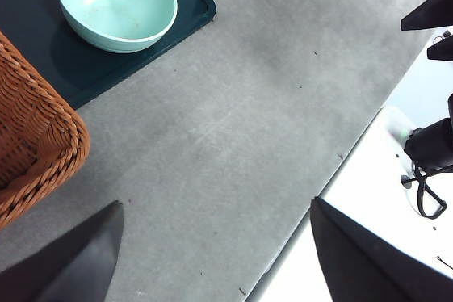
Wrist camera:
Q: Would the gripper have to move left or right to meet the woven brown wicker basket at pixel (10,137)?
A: Confirmed: left.
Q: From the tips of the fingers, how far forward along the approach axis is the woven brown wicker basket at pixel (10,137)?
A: 19.4 cm from the fingertips.
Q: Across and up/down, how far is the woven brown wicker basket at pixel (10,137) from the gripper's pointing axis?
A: It's 18.4 cm to the left and 5.6 cm down.
